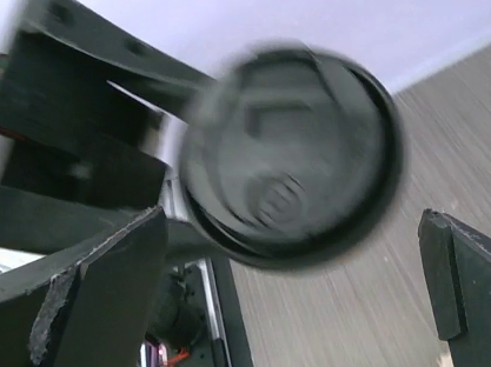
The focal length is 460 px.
Operator: How wide is the blurred lid at x=289, y=155, so I know how far to open the claw, in mm?
Robot: 81 mm
Operator: What's the range from the camera to the blurred lid at x=289, y=155, in mm?
Robot: 162 mm
